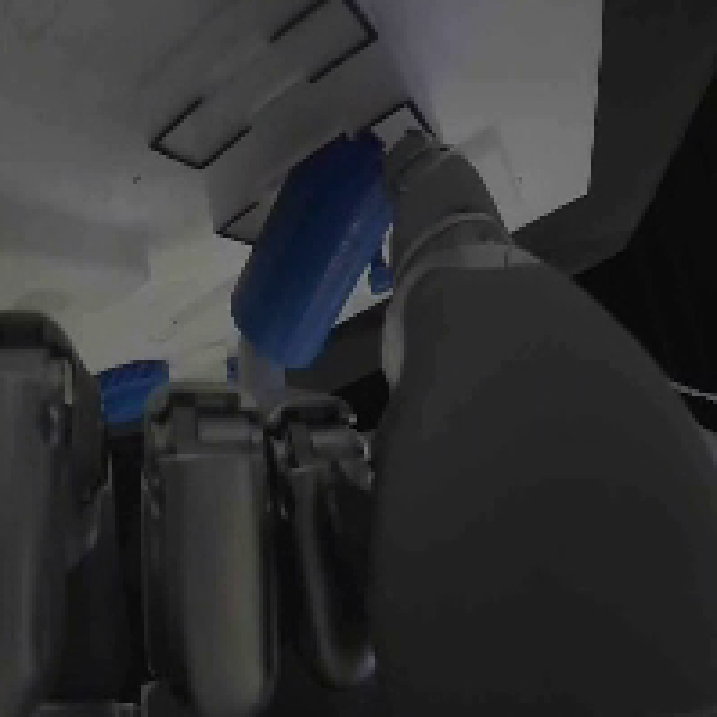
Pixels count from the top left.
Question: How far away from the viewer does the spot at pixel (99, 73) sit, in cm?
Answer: Looks like 9.5 cm.

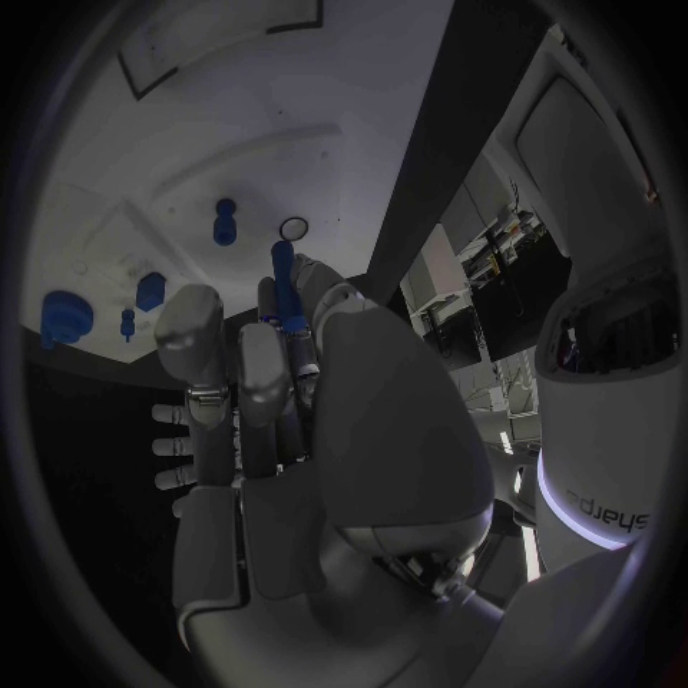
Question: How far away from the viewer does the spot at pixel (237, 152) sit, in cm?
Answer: Looks like 7.0 cm.

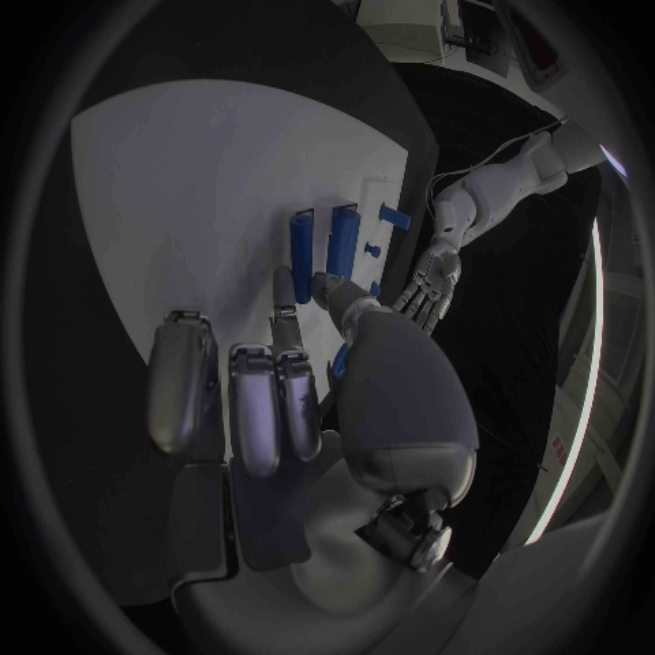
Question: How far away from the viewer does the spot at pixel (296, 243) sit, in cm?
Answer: Looks like 11.7 cm.

